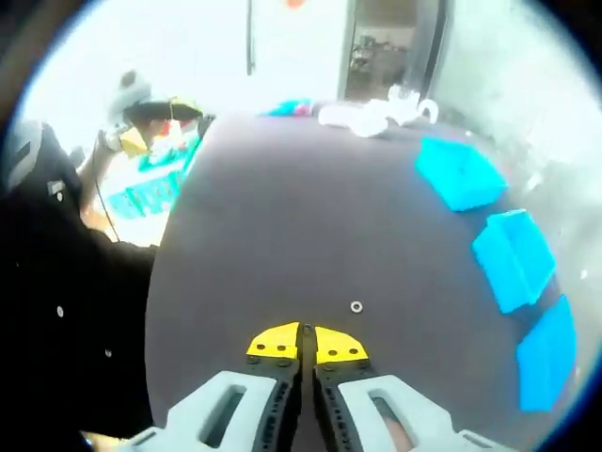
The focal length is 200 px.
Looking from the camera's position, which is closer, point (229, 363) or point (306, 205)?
point (229, 363)

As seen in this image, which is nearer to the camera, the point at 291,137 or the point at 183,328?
the point at 183,328

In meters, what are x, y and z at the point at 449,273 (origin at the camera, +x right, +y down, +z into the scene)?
(0.147, 0.045, 0.173)

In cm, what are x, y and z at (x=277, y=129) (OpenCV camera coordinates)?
(-6.4, -18.9, 33.2)

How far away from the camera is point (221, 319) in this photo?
139mm

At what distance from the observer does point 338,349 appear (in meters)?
0.08

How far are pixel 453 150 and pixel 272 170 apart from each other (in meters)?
0.33

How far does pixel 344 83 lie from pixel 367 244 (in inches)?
61.39

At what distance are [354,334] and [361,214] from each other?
127 mm

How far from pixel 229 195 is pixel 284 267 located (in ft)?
0.39

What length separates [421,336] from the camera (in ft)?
0.45

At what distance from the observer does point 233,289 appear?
0.512 ft

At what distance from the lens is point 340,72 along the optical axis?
1141mm

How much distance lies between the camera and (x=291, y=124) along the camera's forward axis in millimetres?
348

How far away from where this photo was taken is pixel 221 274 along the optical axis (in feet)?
0.54

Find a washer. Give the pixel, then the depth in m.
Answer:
[356, 306], 0.154 m

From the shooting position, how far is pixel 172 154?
988mm

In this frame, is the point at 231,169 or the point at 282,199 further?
the point at 231,169
